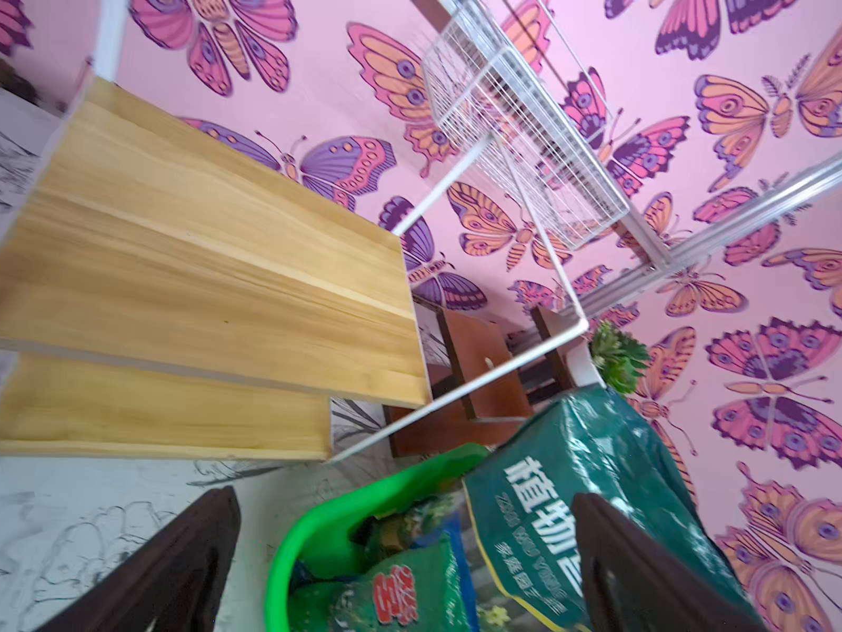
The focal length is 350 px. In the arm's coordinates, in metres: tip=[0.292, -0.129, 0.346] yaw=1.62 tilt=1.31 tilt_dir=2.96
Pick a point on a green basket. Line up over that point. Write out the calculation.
Green basket: at (342, 560)
Spot straight below the gripper: (225, 579)
Gap right in the image ≈ 0.186 m
Gap up in the image ≈ 0.056 m
Image right, in the arm's axes = (cos(yaw), sin(yaw)) = (cos(1.62), sin(1.62)) = (-0.049, 0.999)
Image up, in the arm's axes = (-sin(yaw), cos(yaw)) = (-0.999, -0.049)
Move = gap right × image right + gap up × image up = 0.186 × (-0.049, 0.999) + 0.056 × (-0.999, -0.049) = (-0.065, 0.183) m
New position = tip + move = (0.292, -0.129) + (-0.065, 0.183) = (0.227, 0.054) m
Distance to move = √((-0.065)² + 0.183²) = 0.194 m
Lined up before moving (within 0.02 m)? 0.194 ≥ 0.02, so no
